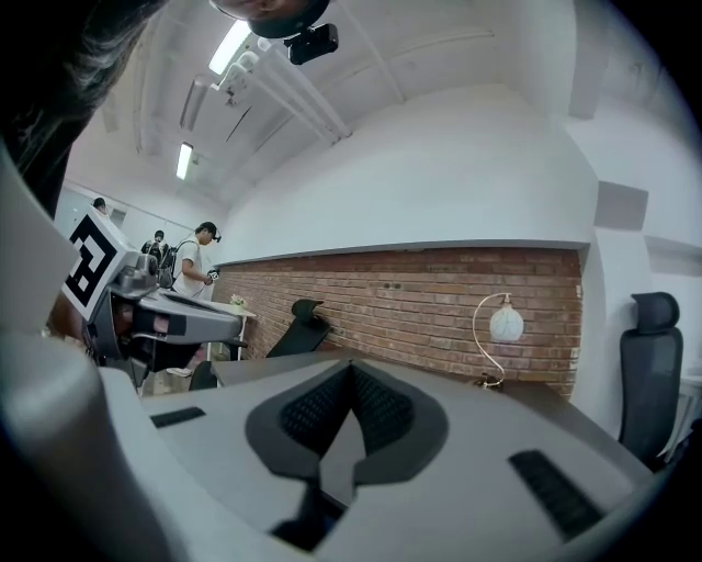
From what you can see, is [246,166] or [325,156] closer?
[325,156]

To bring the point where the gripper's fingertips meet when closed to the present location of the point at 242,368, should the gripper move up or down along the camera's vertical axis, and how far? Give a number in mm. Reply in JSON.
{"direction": "down", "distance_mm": 250}

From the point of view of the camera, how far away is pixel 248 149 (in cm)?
201.4

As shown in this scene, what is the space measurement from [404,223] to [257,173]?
3.069 metres

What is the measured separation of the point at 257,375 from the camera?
1.448ft

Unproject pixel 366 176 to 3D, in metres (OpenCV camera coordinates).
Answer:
(0.120, -0.760, 1.102)

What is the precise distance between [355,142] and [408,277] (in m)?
1.359

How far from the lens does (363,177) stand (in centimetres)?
111.8

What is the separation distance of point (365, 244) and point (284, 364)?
76.3cm

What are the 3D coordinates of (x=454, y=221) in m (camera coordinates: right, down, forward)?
(0.511, -0.283, 0.707)

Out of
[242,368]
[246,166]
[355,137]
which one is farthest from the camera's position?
[246,166]

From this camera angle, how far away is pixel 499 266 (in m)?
0.648

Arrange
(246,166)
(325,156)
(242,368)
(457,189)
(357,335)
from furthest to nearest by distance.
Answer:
(246,166) → (325,156) → (357,335) → (457,189) → (242,368)

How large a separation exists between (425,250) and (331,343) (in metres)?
0.857

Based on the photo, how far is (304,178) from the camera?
161.8 cm

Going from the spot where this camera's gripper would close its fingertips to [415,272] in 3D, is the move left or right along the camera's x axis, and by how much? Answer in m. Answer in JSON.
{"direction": "right", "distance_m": 0.373}

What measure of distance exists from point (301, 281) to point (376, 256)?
2.426 feet

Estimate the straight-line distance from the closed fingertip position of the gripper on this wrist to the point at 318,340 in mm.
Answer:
850

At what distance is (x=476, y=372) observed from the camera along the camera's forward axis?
60.7cm

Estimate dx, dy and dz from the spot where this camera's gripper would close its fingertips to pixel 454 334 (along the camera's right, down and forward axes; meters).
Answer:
(0.520, 0.221, 0.605)

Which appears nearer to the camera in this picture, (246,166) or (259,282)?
(259,282)

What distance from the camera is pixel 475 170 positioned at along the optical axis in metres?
0.669

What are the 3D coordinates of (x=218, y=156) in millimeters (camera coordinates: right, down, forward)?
(-2381, -2212, 2079)

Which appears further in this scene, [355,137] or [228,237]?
[228,237]

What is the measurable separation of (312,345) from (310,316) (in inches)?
6.65

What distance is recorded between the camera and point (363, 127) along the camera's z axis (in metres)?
1.292

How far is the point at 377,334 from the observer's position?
940 mm
